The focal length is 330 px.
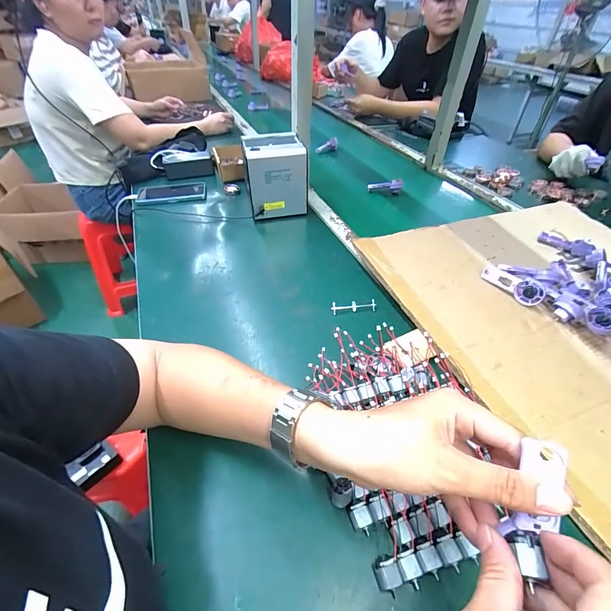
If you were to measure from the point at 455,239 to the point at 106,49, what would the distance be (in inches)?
82.55

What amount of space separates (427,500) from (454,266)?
1.296 feet

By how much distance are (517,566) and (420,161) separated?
1111 mm

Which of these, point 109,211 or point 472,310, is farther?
point 109,211

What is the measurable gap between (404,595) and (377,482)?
0.517ft

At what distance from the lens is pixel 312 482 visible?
13.82 inches

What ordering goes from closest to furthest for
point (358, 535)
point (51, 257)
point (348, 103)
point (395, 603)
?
point (395, 603)
point (358, 535)
point (348, 103)
point (51, 257)

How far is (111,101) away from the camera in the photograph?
1.003 m

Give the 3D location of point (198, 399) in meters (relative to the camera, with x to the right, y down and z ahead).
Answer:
(-0.103, 0.091, 0.316)

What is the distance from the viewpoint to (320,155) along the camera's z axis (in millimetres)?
1118

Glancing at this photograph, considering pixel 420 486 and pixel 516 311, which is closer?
pixel 420 486

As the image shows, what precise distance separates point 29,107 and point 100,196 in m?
0.298

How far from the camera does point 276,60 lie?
2025mm

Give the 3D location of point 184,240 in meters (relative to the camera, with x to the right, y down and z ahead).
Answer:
(-0.269, -0.145, 0.729)

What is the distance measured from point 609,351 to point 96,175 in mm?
1457

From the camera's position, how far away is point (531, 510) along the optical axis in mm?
196

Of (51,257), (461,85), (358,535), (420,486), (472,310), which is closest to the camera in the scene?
(420,486)

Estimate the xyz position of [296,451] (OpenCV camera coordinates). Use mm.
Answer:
(-7, 113, 253)

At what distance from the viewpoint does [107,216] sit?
1.227 meters

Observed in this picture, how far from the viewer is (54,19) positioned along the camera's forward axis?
0.954 meters

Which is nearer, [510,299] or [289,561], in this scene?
[289,561]

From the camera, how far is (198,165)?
2.947 feet

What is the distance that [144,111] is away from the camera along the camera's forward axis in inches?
54.04
